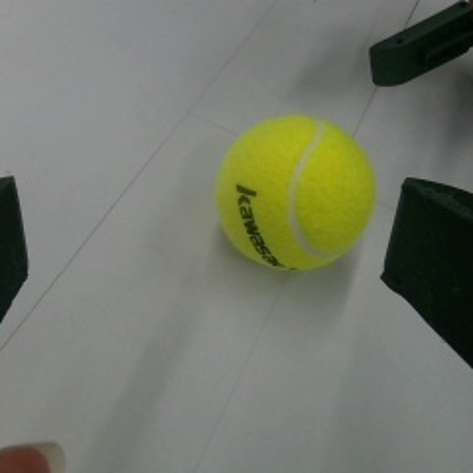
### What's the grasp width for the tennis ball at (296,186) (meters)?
0.062

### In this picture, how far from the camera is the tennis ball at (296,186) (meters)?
0.161

